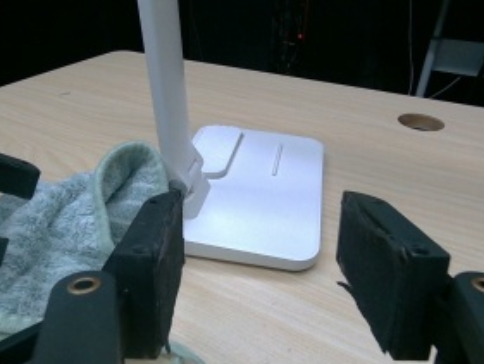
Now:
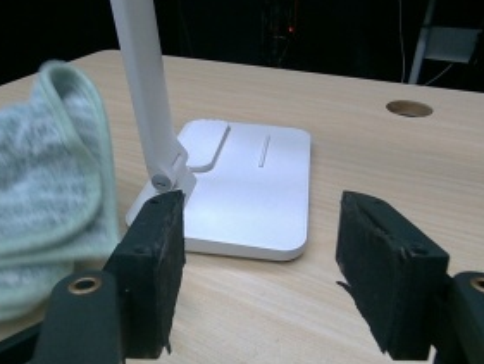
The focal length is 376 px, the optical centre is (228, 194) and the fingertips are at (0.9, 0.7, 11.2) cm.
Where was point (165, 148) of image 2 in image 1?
[183, 152]
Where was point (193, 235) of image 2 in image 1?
[207, 241]
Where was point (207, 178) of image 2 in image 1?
[220, 185]
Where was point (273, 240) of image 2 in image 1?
[285, 250]
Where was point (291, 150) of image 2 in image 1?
[304, 160]
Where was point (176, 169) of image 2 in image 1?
[192, 175]
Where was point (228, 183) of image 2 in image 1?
[241, 190]
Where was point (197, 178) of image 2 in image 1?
[210, 184]
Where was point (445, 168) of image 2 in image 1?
[456, 183]
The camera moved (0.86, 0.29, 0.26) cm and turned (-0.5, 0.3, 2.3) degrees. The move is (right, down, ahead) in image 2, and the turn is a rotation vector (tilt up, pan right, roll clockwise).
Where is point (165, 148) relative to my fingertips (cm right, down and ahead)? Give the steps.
Match in image 1: (183, 152)
Lens distortion: small
Corrected for the turn = (183, 152) rotated by (0.5, -0.3, -2.3) degrees = (179, 151)
Parallax in x = 179 - 165 = 14 px
Pixels from centre = 179 - 228 = -49 px
Depth = (focal length * move right - pixels from centre * move ahead) / parallax = (376 * 0.86 - (-49) * 0.26) / 14 = (323.36 - (-12.74)) / 14 = 336.1 / 14 = 24.0 cm
Right of the camera = (x - centre x) * depth / focal length = (165 - 228) * 24.0 / 376 = -4.0 cm
Down from the camera = (y - centre y) * depth / focal length = (148 - 194) * 24.0 / 376 = -2.9 cm
From the fingertips = (right, down, depth) - fingertips = (-4.0, -2.9, 24.0) - (0.9, 0.7, 11.2) = (-4.9, -3.6, 12.8) cm
Between the fingers? no
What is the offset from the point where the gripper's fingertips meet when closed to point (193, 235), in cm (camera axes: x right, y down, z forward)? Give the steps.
Match in image 1: (207, 241)
Lens distortion: small
Corrected for the turn = (207, 241) rotated by (0.5, -0.3, -2.3) degrees = (207, 239)
Parallax in x = 207 - 193 = 14 px
Pixels from centre = 207 - 228 = -21 px
Depth = (focal length * move right - pixels from centre * move ahead) / parallax = (376 * 0.86 - (-21) * 0.26) / 14 = (323.36 - (-5.46)) / 14 = 328.82 / 14 = 23.5 cm
Right of the camera = (x - centre x) * depth / focal length = (193 - 228) * 23.5 / 376 = -2.2 cm
Down from the camera = (y - centre y) * depth / focal length = (235 - 194) * 23.5 / 376 = 2.6 cm
From the fingertips = (right, down, depth) - fingertips = (-2.2, 2.6, 23.5) - (0.9, 0.7, 11.2) = (-3.1, 1.9, 12.3) cm
Between the fingers? no
